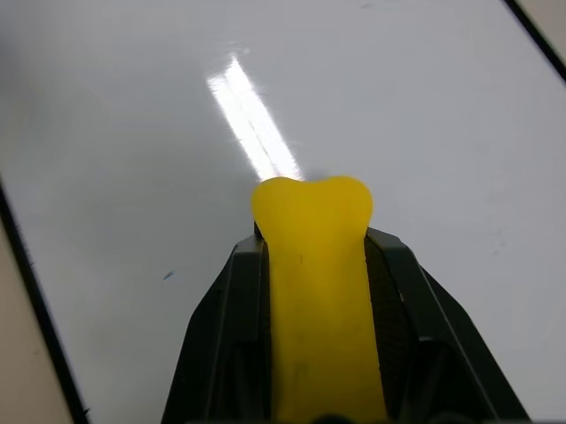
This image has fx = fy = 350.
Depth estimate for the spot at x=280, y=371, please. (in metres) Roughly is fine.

0.08 meters

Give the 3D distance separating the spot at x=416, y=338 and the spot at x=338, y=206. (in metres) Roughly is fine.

0.04 meters

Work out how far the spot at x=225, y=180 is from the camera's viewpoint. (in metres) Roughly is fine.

0.12 meters

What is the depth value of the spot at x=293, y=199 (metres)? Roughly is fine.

0.09 meters

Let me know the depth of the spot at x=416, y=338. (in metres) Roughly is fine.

0.06 meters

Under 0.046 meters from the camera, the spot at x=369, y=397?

no

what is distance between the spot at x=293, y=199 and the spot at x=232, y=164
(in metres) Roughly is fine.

0.04 meters

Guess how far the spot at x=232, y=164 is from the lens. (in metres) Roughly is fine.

0.13 meters

